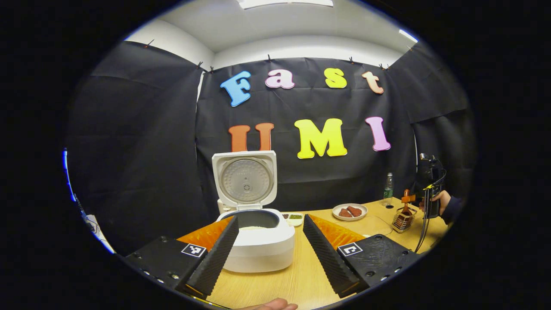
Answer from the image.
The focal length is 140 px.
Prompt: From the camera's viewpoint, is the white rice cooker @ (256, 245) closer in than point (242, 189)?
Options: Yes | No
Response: Yes

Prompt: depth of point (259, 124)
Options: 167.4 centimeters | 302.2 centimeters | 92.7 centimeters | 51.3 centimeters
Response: 92.7 centimeters

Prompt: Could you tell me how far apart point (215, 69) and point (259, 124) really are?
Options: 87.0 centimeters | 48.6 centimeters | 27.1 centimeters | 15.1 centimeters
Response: 87.0 centimeters

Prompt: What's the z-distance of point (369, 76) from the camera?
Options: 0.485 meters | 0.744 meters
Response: 0.744 meters

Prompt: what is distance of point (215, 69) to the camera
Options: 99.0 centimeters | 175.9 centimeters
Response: 99.0 centimeters

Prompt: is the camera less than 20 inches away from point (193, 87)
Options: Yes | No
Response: No

